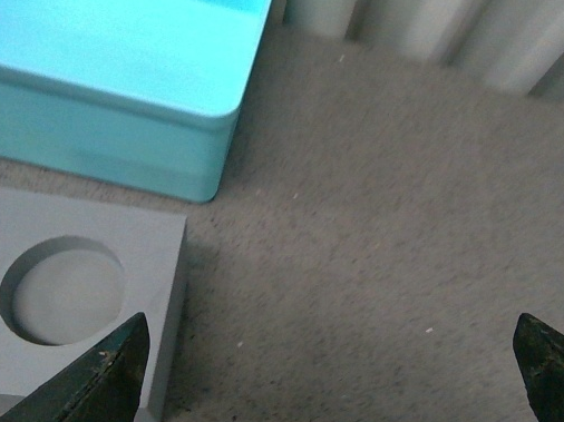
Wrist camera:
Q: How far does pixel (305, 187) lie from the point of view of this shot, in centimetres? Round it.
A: 34 centimetres.
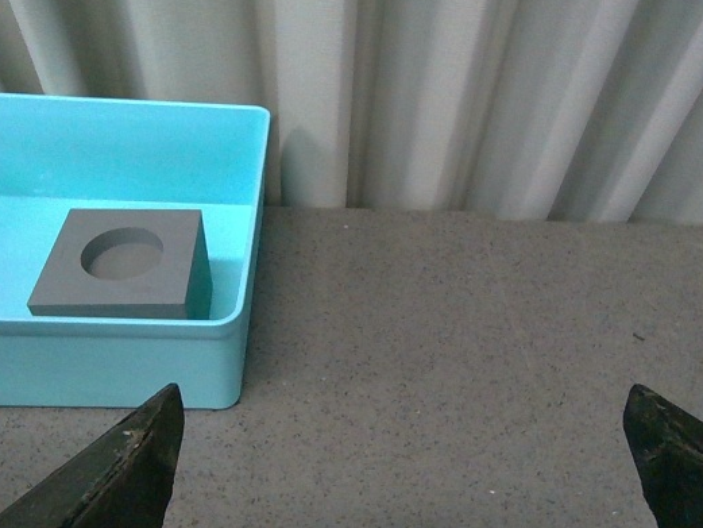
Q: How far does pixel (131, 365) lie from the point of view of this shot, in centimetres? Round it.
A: 31 centimetres.
